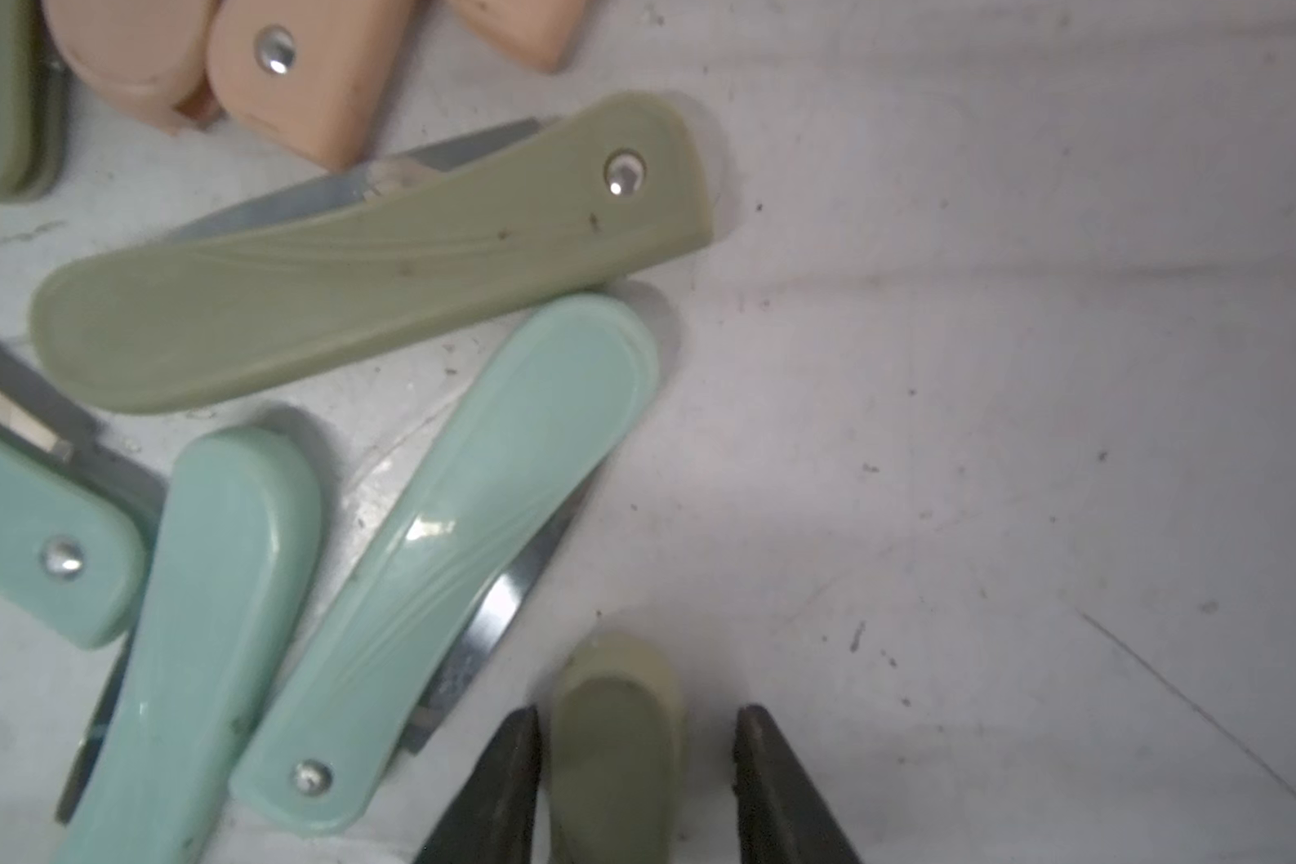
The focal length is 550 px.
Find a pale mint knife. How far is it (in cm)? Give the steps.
Position in the image: (555, 399)
Opposite edges: (266, 816), (622, 304)
Apparent size = √((622 - 266)² + (816 - 304)²) = 624 px
Actual size ≈ 9.3 cm
Depth = focal length × actual size / apparent size = 550 × 9.3 / 624 = 8.2 cm
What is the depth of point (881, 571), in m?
0.090
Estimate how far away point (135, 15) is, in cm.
7.4
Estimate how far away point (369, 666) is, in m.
0.084
